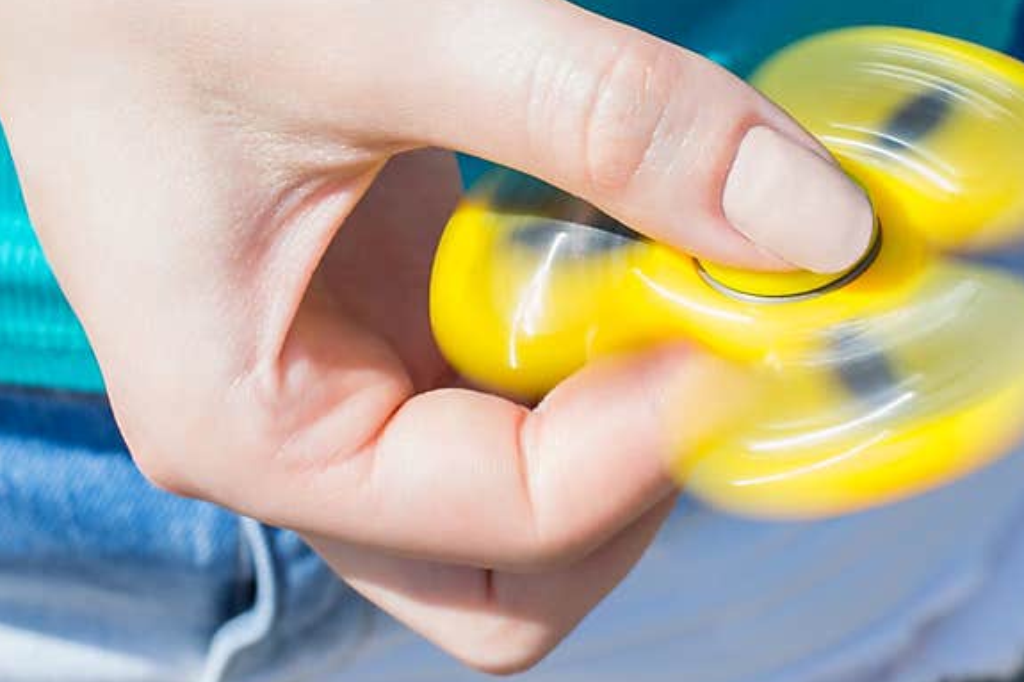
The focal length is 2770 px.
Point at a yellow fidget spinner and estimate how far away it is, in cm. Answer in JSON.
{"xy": [811, 337], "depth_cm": 31.9}
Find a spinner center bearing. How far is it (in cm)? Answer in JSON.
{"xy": [784, 278], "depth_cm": 31.8}
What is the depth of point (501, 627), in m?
0.364
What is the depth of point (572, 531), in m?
0.334
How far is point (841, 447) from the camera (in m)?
0.315
